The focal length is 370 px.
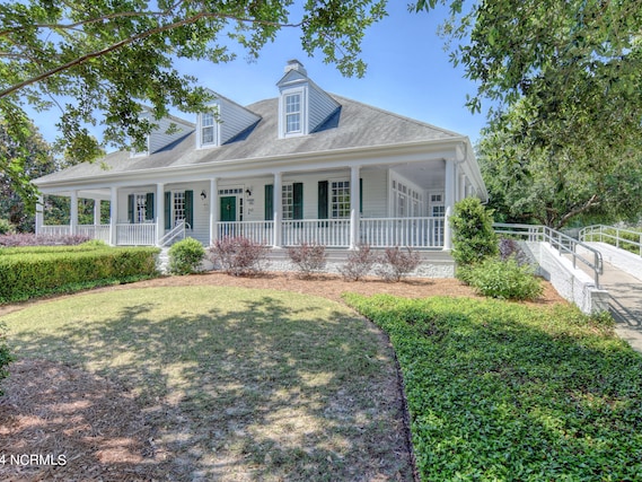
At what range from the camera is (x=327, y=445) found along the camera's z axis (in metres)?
3.13

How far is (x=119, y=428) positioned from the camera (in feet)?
11.2

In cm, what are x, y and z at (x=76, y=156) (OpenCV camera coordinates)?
(-468, -162, 712)

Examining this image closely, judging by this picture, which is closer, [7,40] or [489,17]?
[489,17]

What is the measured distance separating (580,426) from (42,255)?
12065 millimetres

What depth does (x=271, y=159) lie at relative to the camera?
13.1m

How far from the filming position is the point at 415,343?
5.13m

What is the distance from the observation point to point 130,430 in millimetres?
3369

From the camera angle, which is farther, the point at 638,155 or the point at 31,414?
the point at 638,155

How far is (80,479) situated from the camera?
274 centimetres

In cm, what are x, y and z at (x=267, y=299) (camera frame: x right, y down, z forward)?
(-120, 133, 839)

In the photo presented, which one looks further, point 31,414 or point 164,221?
point 164,221

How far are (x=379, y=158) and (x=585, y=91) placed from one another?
650 centimetres

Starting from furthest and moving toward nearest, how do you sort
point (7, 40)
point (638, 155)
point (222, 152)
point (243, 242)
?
1. point (222, 152)
2. point (243, 242)
3. point (638, 155)
4. point (7, 40)

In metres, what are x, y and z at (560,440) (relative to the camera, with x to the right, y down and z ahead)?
(1.81, 1.51, 2.77)

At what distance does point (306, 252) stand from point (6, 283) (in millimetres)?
7633

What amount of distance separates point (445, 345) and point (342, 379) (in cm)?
165

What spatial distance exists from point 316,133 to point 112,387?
11536 millimetres

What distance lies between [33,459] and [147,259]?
10734mm

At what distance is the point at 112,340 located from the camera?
5797 mm

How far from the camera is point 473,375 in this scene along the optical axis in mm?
4024

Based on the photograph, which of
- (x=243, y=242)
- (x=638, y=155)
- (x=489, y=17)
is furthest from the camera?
(x=243, y=242)

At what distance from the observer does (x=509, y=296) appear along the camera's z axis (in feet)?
27.0
